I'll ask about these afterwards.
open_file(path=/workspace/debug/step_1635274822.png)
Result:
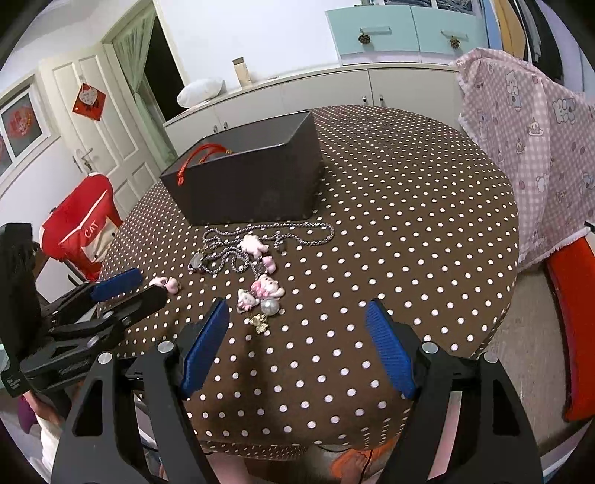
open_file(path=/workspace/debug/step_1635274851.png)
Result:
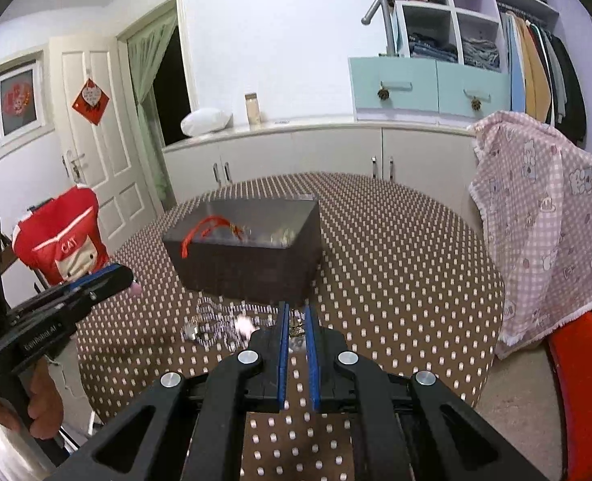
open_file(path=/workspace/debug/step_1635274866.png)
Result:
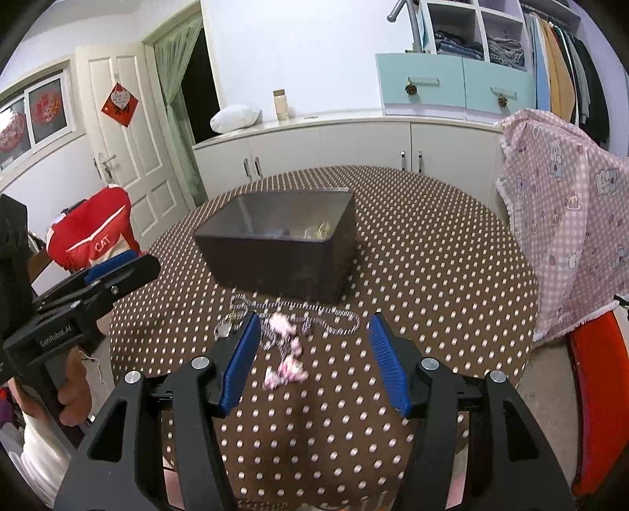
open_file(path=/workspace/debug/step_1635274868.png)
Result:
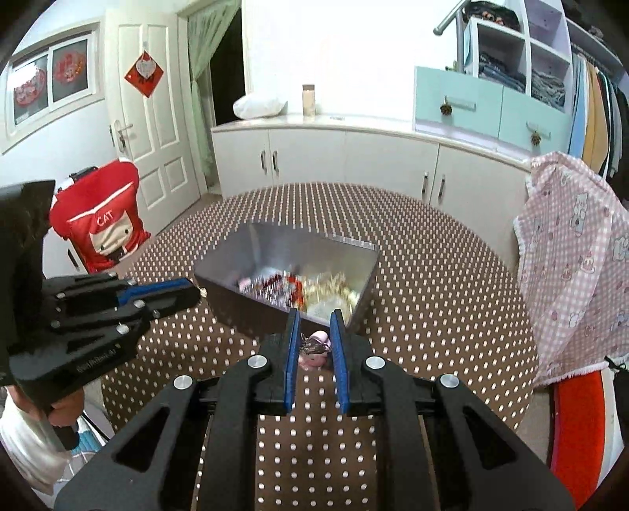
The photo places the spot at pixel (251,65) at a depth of 1.239 m.
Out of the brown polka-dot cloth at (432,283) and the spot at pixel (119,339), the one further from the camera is the brown polka-dot cloth at (432,283).
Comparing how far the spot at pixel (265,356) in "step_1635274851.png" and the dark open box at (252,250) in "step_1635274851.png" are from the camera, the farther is the dark open box at (252,250) in "step_1635274851.png".
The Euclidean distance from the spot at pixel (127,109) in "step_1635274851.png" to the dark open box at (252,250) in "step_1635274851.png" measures 2.364 m.
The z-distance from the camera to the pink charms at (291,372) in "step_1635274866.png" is 0.156 m.
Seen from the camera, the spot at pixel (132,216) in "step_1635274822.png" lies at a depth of 0.321 m.
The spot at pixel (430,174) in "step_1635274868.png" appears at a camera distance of 0.829 m.
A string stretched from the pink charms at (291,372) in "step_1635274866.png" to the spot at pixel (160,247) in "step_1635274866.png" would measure 0.328 m.
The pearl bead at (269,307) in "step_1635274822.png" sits 0.133 m from the camera.
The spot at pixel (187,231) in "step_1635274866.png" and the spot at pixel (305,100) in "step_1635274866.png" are 1.271 m apart.
